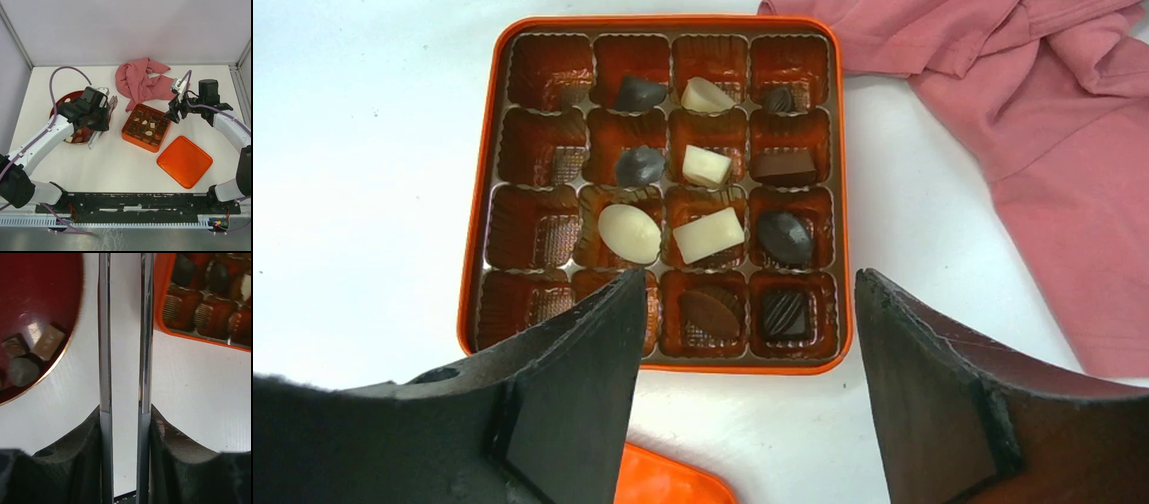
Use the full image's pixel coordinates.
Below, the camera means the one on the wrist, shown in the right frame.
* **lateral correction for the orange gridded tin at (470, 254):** left
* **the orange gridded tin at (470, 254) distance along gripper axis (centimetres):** 6
